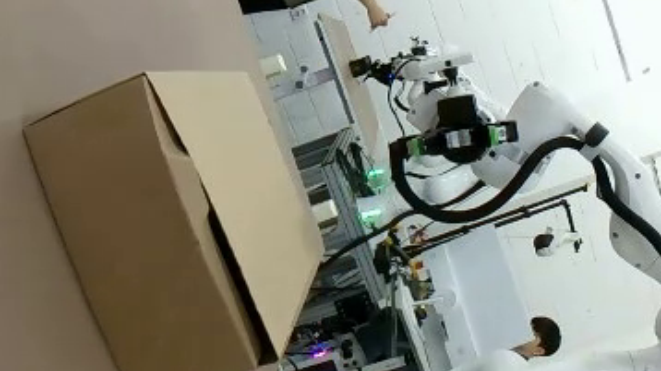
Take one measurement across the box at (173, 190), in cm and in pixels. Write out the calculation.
Real size: about 17.5 cm
Opposite edges: (131, 78), (241, 370)
Apparent size = sqrt((241 - 131)^2 + (370 - 78)^2) = 312 px
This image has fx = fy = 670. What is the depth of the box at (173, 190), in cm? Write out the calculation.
Depth = focal length * real size / apparent size = 670 * 17.5 / 312 = 37.6 cm
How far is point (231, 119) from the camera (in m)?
0.470
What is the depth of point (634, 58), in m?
3.936
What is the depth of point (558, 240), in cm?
315.2
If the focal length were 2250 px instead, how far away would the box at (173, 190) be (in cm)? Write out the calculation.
Depth = focal length * real size / apparent size = 2250 * 17.5 / 312 = 126.2 cm
